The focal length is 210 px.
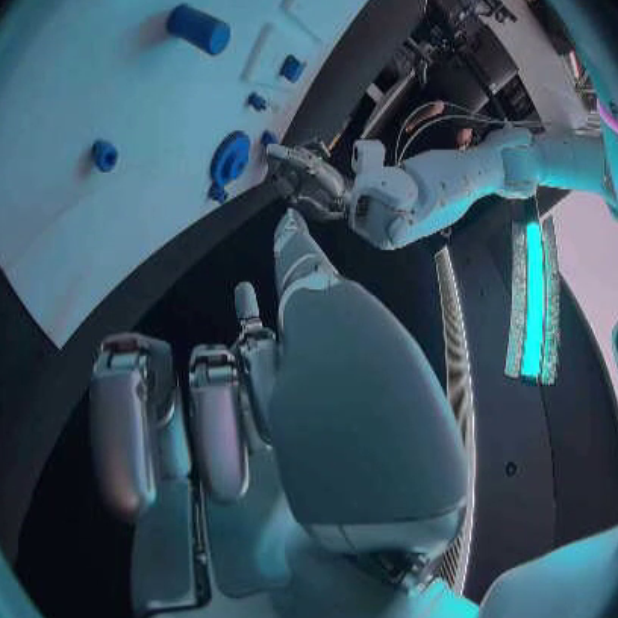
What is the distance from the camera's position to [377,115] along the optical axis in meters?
1.214

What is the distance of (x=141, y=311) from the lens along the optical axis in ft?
0.822

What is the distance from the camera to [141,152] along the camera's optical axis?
0.353 feet

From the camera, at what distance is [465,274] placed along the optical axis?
162.9 cm

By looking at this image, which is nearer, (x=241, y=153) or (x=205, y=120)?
(x=205, y=120)

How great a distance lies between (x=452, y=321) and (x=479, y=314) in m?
0.248

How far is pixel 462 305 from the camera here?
1.508 meters

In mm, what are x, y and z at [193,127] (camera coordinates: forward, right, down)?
(142, -103, -134)

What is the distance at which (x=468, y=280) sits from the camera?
5.143 feet

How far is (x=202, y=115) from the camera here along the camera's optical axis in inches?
5.58

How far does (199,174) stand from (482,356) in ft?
5.610

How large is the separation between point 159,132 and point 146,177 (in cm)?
3.4

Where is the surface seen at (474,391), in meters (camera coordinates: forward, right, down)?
(1.077, 1.130, 0.427)

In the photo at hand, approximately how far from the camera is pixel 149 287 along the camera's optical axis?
24.1 centimetres

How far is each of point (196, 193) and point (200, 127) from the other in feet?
0.250

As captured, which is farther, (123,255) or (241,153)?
(241,153)

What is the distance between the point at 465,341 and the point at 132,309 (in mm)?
1848

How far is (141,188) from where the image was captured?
0.130 meters

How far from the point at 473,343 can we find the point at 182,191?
1781 millimetres

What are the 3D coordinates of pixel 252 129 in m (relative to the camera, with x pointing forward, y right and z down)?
(0.228, -0.073, -0.191)
